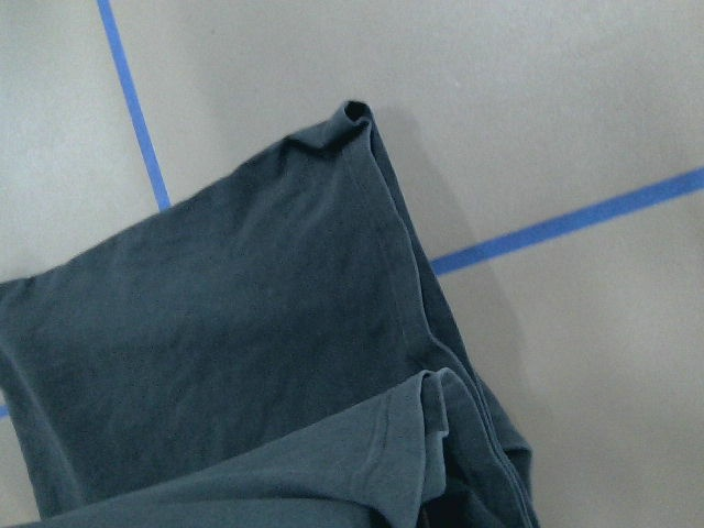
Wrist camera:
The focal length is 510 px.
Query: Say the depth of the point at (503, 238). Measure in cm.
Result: 27.1 cm
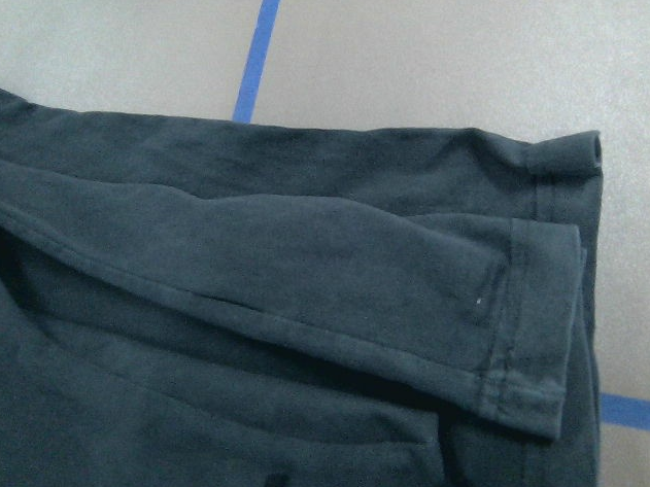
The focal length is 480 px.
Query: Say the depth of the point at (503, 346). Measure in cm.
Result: 15.9 cm
